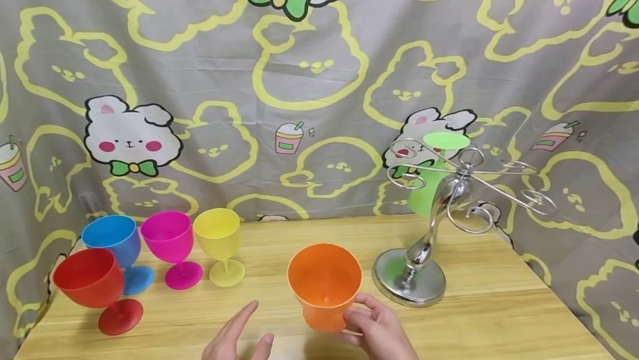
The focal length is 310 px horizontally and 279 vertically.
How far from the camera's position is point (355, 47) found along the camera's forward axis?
54.0 cm

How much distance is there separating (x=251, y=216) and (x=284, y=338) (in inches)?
12.86

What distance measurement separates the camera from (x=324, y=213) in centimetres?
78.1

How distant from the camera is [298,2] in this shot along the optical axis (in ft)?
1.58

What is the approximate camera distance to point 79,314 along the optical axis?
514mm

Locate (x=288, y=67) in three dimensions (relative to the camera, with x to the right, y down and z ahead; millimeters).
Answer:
(-55, -221, 551)

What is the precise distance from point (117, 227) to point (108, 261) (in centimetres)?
8.4

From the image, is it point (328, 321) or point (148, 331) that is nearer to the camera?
point (328, 321)

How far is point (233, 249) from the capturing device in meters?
0.57

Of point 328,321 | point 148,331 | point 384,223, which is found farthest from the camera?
point 384,223

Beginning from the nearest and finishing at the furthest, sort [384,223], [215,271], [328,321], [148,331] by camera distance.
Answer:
[328,321] < [148,331] < [215,271] < [384,223]

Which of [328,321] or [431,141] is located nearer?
[328,321]

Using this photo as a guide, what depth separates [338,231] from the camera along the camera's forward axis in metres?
0.77

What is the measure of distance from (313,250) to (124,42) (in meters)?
0.47

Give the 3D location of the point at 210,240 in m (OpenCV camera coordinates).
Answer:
(-0.191, 0.118, 0.520)

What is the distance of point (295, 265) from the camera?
0.36m

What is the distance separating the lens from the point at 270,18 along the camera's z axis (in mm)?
482

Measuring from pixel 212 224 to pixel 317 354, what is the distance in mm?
302

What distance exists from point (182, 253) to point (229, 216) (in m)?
0.14

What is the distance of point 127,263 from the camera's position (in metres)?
0.51

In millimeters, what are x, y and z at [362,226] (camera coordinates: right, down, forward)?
(109, 131, 788)

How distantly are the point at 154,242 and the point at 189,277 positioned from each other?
13.1 centimetres

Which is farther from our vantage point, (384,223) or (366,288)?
(384,223)
